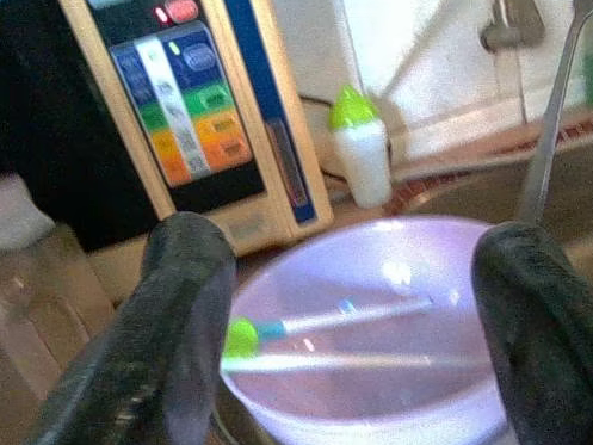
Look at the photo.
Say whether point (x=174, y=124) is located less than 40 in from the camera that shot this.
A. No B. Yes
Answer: B
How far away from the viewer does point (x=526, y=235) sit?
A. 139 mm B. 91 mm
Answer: B
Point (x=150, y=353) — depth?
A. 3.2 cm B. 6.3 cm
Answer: B
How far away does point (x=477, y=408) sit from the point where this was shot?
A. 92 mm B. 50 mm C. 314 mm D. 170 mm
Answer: D
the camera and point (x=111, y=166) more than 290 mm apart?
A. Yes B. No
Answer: A
